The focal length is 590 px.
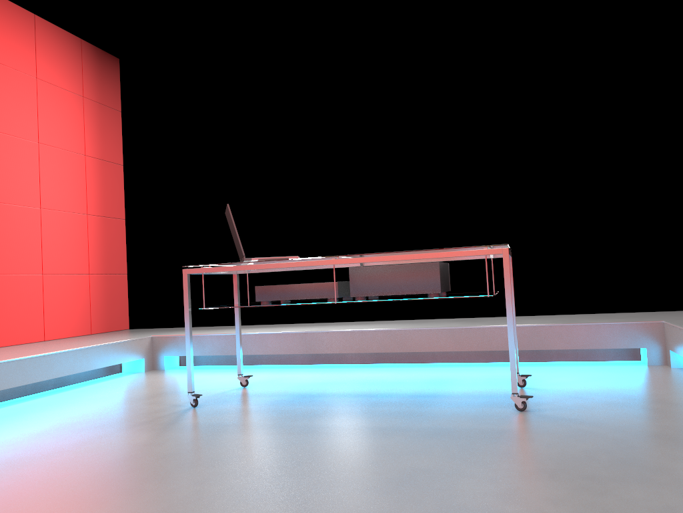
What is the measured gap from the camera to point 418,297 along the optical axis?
107 inches

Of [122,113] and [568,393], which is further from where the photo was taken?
[122,113]

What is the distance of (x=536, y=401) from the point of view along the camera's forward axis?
2.61 m

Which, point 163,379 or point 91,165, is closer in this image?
point 163,379

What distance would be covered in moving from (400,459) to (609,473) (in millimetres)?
603

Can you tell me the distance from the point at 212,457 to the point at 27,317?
2.94m

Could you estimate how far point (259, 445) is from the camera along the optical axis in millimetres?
2117

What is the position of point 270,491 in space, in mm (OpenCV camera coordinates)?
(-197, 650, 1640)

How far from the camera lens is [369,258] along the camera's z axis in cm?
263

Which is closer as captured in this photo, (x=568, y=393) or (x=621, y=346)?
(x=568, y=393)

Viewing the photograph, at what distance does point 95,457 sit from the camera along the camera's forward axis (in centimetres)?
208

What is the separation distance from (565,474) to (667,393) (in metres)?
1.27

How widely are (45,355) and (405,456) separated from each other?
243 centimetres

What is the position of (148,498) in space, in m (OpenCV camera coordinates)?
(-0.53, 0.67, 1.63)

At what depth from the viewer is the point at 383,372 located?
367 cm

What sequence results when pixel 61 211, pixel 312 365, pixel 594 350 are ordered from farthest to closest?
1. pixel 61 211
2. pixel 312 365
3. pixel 594 350

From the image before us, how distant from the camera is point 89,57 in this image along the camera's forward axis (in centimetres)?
509

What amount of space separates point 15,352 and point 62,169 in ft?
5.58

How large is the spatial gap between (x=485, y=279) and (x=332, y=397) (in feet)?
6.44

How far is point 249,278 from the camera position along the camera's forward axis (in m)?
5.03

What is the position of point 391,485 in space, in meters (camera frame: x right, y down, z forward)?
(0.14, 0.63, 1.64)

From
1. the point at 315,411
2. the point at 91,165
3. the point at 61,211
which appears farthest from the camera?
the point at 91,165

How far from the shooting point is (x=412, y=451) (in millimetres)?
1943
